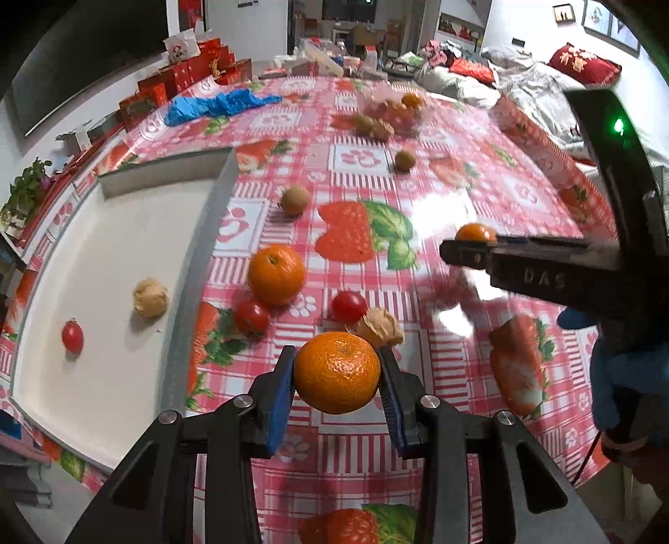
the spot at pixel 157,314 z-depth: 6.0 in
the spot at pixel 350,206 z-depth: 9.1 in
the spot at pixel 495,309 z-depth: 7.2 in
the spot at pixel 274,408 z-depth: 2.9 in
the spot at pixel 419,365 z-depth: 6.2 in
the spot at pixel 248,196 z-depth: 9.2 in
